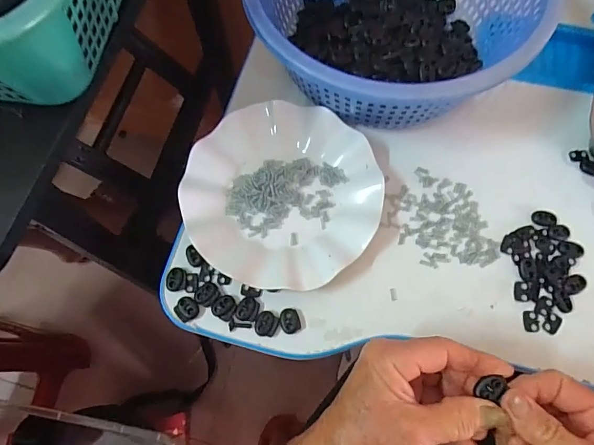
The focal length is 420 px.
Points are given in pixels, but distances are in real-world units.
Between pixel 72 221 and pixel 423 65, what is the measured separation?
411mm

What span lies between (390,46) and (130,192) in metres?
0.37

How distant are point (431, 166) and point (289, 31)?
0.731ft

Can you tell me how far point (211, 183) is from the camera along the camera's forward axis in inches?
15.73

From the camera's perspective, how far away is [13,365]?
29.90 inches

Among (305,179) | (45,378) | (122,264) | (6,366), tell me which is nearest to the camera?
(305,179)

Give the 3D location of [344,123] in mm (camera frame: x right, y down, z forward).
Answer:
(47, -97, 408)

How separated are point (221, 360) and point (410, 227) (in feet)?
2.38

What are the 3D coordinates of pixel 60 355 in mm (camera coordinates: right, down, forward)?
(-497, 280, 876)

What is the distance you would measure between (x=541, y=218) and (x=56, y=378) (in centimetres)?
92.7

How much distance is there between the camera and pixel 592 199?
39.6 centimetres

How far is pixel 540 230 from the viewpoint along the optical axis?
38.4cm

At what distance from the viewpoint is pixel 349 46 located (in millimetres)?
415

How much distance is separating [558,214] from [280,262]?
0.27 m

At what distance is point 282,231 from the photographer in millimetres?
390

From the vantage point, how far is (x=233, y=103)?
44.5 cm

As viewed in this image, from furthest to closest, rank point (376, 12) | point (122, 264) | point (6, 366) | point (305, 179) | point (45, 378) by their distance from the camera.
point (45, 378) → point (6, 366) → point (122, 264) → point (376, 12) → point (305, 179)

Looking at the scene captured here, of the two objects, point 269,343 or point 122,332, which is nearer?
point 269,343

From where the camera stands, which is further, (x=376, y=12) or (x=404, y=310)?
(x=376, y=12)

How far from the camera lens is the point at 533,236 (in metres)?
0.38

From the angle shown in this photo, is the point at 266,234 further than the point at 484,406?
Yes

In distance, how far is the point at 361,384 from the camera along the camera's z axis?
0.877 feet

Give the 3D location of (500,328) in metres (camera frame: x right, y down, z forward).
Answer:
(0.174, 0.091, 0.357)
